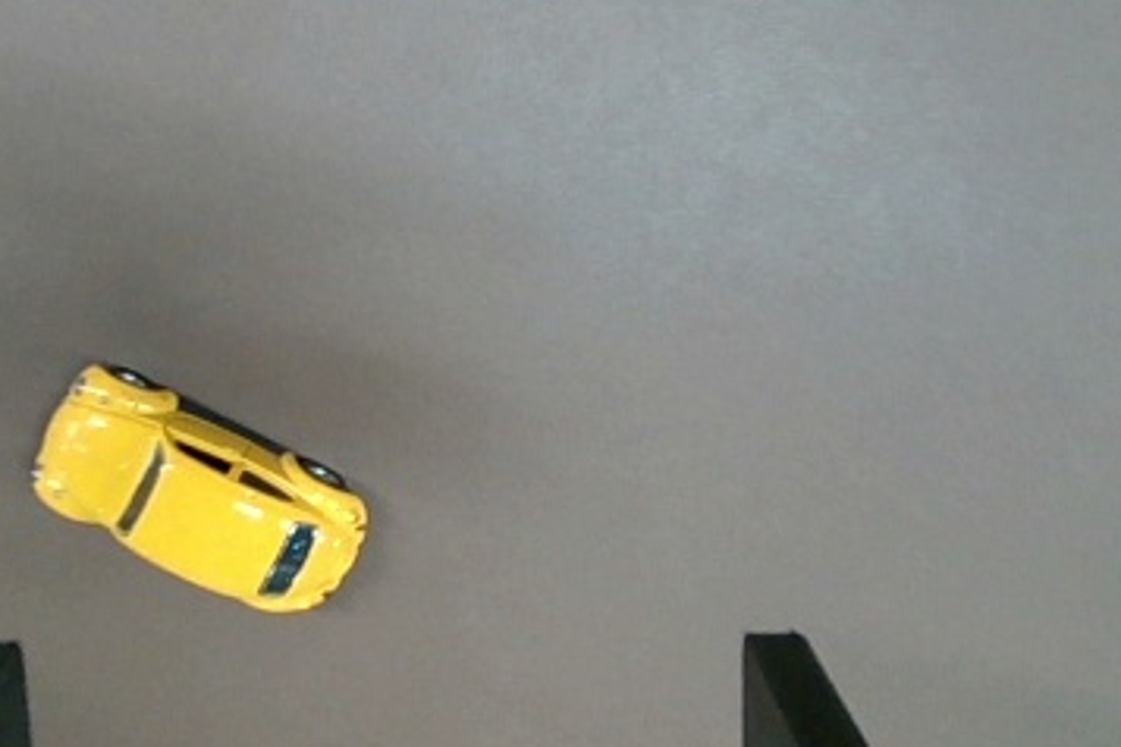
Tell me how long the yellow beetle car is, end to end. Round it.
10 cm

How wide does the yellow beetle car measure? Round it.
5 cm

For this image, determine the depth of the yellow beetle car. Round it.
37 cm

